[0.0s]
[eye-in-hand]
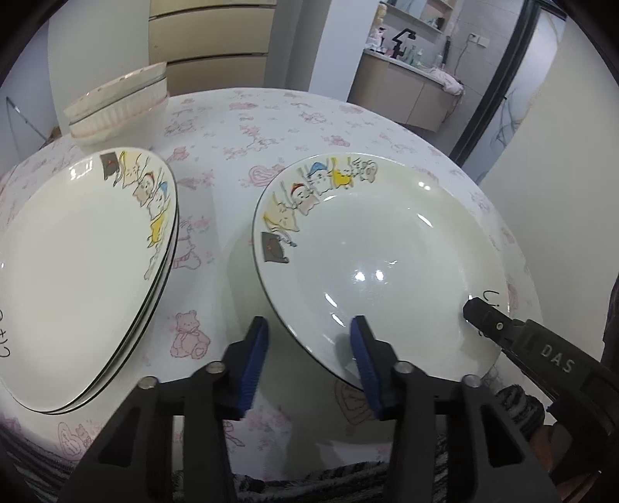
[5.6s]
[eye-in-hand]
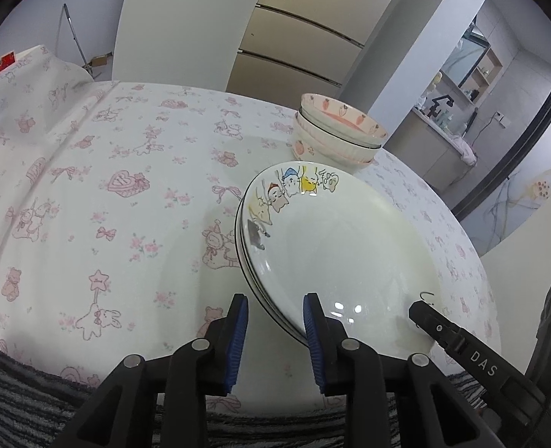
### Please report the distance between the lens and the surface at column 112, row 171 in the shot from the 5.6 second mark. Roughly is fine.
Approximately 20 cm

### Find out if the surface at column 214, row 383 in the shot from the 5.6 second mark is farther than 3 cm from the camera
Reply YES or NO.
YES

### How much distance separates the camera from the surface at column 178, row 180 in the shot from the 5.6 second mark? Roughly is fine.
Approximately 22 cm

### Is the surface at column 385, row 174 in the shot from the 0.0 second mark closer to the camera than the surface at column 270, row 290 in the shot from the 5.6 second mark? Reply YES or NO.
NO

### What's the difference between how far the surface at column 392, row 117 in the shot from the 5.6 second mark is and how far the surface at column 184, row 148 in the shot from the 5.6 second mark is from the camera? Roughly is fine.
Approximately 92 cm

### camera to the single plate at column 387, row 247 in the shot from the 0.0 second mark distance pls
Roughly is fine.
Approximately 18 cm

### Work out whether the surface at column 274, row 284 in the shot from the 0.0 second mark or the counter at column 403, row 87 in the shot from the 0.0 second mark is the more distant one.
The counter at column 403, row 87 in the shot from the 0.0 second mark

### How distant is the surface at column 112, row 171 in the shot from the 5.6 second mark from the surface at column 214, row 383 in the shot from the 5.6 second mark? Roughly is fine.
Approximately 23 cm

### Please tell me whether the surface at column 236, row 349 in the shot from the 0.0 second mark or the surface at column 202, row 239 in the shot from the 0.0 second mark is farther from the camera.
The surface at column 202, row 239 in the shot from the 0.0 second mark

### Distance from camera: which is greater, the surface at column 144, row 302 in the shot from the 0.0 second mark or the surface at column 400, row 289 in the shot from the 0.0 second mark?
The surface at column 400, row 289 in the shot from the 0.0 second mark

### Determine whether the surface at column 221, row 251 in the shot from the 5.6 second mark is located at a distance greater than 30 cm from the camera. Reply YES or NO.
NO

